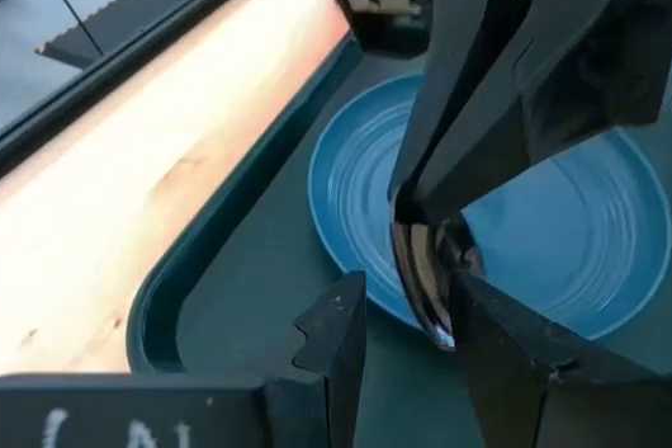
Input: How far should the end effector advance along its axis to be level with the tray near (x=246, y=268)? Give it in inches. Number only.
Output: 6.8
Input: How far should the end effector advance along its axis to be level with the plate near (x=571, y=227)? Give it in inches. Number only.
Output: 8.2
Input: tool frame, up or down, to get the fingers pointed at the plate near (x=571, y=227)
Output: down
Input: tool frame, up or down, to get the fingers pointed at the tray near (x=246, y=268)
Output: down
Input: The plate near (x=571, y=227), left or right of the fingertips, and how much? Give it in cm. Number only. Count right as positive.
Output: +14.9
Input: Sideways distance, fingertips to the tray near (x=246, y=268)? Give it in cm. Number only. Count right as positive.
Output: -10.1
